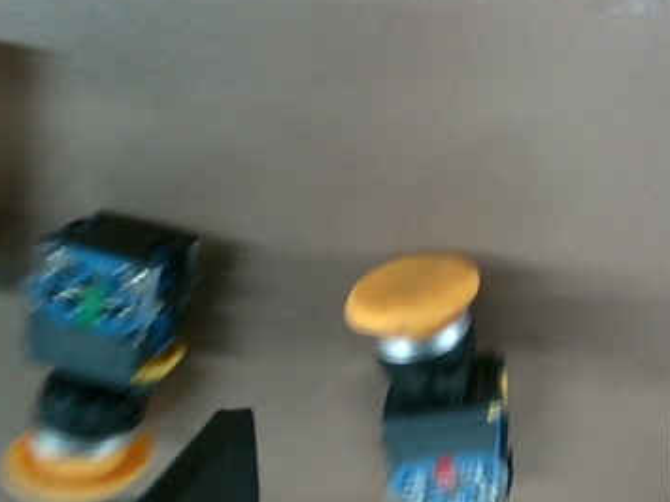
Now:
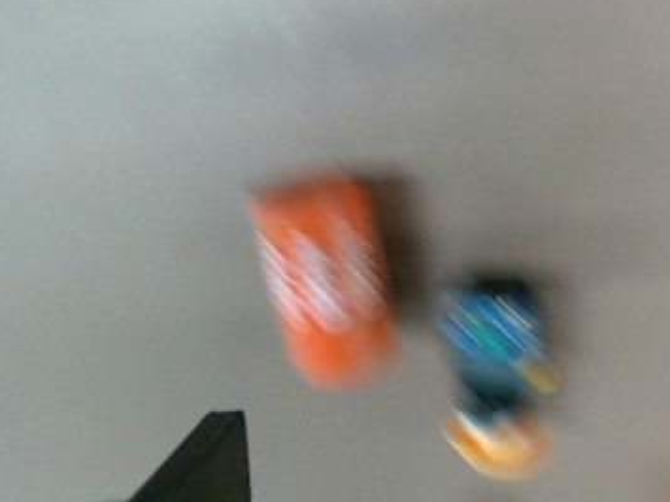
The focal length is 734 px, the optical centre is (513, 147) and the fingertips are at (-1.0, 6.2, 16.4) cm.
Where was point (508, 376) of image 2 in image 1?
[104, 354]
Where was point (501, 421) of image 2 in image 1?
[82, 420]
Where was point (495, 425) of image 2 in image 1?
[70, 424]
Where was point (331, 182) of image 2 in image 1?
out of view
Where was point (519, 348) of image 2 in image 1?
[129, 310]
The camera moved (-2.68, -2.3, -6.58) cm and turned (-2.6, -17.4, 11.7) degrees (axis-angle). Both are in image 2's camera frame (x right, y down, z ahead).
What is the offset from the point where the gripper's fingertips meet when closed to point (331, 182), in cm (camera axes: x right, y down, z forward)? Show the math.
In image 1: out of view, so can't triangulate
Depth by eye ≈ 31.5 cm
Right of the camera = (x - centre x) * depth / focal length = (331 - 513) * 31.5 / 734 = -7.8 cm
Down from the camera = (y - centre y) * depth / focal length = (182 - 147) * 31.5 / 734 = 1.5 cm
Offset = (right, down, depth) - fingertips = (-7.8, 1.5, 31.5) - (-1.0, 6.2, 16.4) = (-6.8, -4.7, 15.1) cm
Would the fingertips close on that exact spot? no
